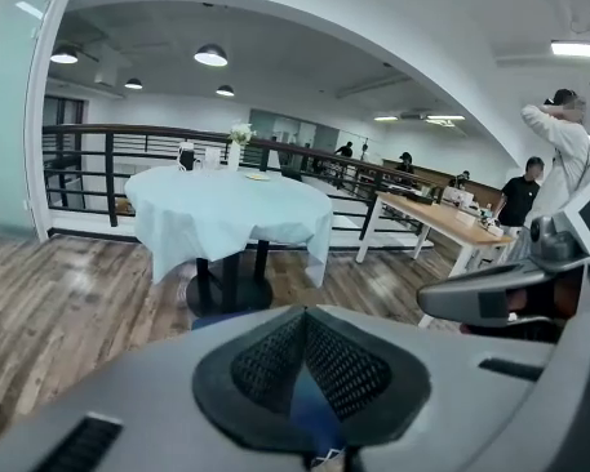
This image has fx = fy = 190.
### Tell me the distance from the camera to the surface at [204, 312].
Roughly 107.5cm.

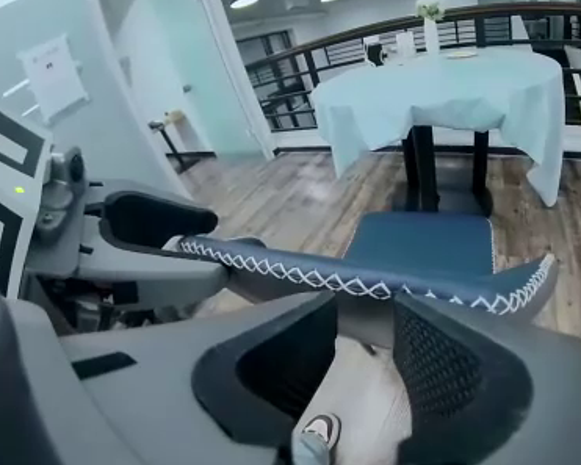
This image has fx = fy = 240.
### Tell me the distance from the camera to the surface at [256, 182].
Roughly 223.8cm.

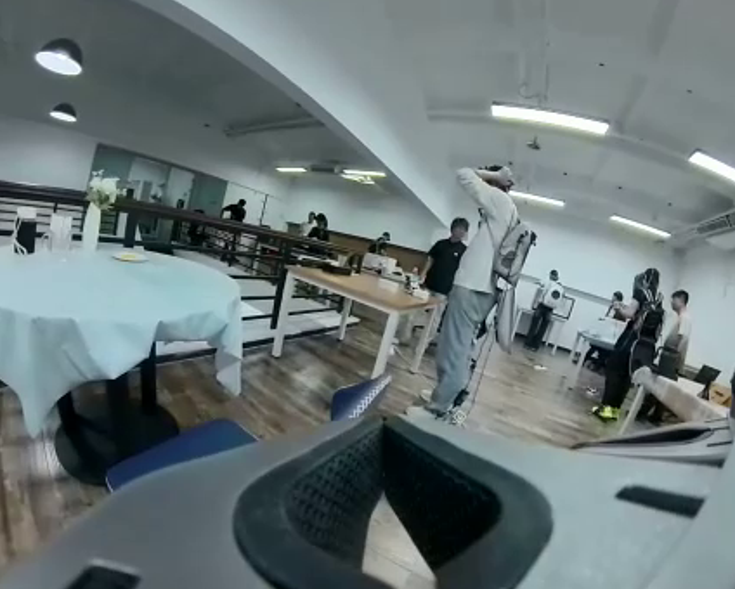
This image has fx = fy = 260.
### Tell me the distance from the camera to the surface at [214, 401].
Roughly 131.5cm.

